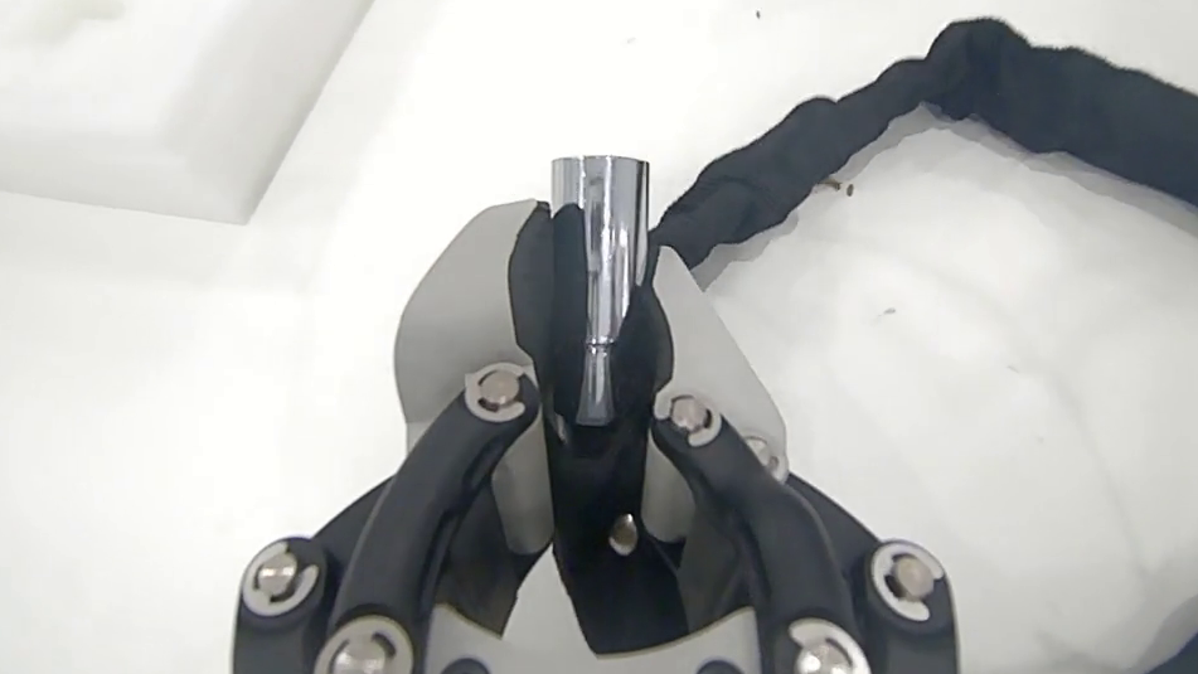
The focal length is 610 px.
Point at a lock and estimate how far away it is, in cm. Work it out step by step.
Pixel: (602, 232)
Endpoints: (599, 155), (599, 423)
Span in pixels = 423 − 155 = 268 px
Actual span ≈ 5.0 cm
Distance = focal length × actual span / span in pixels = 610 × 5.0 / 268 = 11.4 cm
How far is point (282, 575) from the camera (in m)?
0.07
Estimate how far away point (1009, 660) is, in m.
0.12
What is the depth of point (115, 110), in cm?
17.6
